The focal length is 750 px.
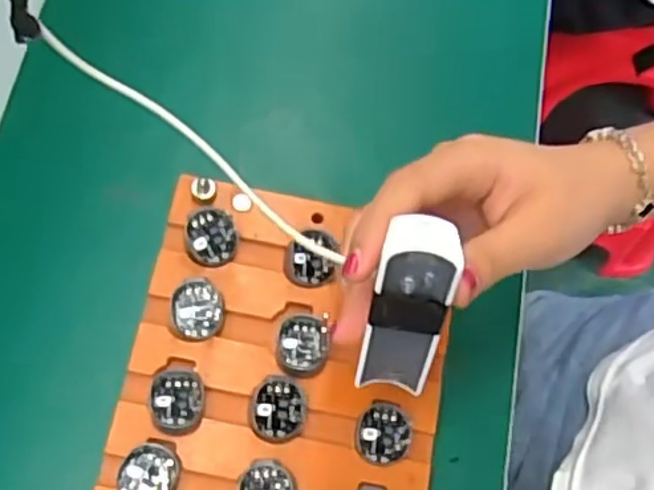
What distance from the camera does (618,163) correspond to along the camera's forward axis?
1.077ft

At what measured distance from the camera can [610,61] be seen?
0.874m

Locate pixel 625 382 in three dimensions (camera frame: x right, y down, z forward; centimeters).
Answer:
(16.3, 7.6, 41.6)

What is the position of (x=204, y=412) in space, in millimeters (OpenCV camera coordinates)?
(-58, 79, 342)

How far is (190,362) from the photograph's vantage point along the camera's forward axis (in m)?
0.352

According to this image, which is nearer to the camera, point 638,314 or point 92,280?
point 92,280

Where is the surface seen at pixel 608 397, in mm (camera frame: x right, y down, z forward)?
(154, 85, 415)

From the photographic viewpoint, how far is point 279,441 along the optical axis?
341 millimetres

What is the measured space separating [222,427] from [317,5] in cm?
43.6

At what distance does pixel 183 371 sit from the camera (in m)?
0.349

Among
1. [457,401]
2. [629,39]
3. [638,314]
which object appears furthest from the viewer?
[629,39]

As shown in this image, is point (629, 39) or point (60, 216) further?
point (629, 39)

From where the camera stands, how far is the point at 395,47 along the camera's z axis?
0.697m

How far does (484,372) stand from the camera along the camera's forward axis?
1.237ft

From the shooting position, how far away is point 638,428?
15.06 inches

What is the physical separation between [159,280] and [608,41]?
2.188 feet

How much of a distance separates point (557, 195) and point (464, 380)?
11.4 centimetres

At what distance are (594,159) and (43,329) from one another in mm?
279

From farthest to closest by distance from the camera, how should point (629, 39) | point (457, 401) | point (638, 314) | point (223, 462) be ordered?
1. point (629, 39)
2. point (638, 314)
3. point (457, 401)
4. point (223, 462)

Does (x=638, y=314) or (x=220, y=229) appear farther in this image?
(x=638, y=314)

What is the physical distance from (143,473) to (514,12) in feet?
1.711

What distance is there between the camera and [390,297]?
26.2 centimetres

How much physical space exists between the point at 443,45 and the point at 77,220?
0.412 meters
